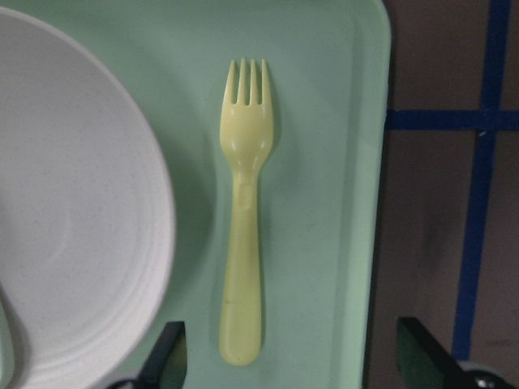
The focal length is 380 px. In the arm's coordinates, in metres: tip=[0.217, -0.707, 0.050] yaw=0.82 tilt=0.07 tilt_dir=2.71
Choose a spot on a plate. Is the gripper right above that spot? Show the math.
Plate: at (87, 212)
Where the gripper would land: (285, 298)
Offset right in the image ≈ -0.104 m
Offset up in the image ≈ 0.050 m
Image right, in the arm's axes = (cos(yaw), sin(yaw)) = (cos(0.82), sin(0.82)) = (0.682, 0.731)
Image up, in the arm's axes = (-sin(yaw), cos(yaw)) = (-0.731, 0.682)
Move = offset right · image right + offset up · image up = -0.104 · (0.682, 0.731) + 0.050 · (-0.731, 0.682) = (-0.107, -0.042) m
New position = tip + move = (0.217, -0.707) + (-0.107, -0.042) = (0.110, -0.749) m
Distance to move = √((-0.107)² + (-0.042)²) = 0.115 m
Lined up (within 0.02 m)? 0.115 ≥ 0.02, so no
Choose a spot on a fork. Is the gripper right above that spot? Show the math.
Fork: at (246, 121)
Where the gripper would land: (285, 298)
Offset right in the image ≈ -0.018 m
Offset up in the image ≈ 0.094 m
Image right, in the arm's axes = (cos(yaw), sin(yaw)) = (cos(0.82), sin(0.82)) = (0.682, 0.731)
Image up, in the arm's axes = (-sin(yaw), cos(yaw)) = (-0.731, 0.682)
Move = offset right · image right + offset up · image up = -0.018 · (0.682, 0.731) + 0.094 · (-0.731, 0.682) = (-0.081, 0.051) m
New position = tip + move = (0.217, -0.707) + (-0.081, 0.051) = (0.136, -0.656) m
Distance to move = √((-0.081)² + 0.051²) = 0.096 m
Lined up (within 0.02 m)? 0.096 ≥ 0.02, so no
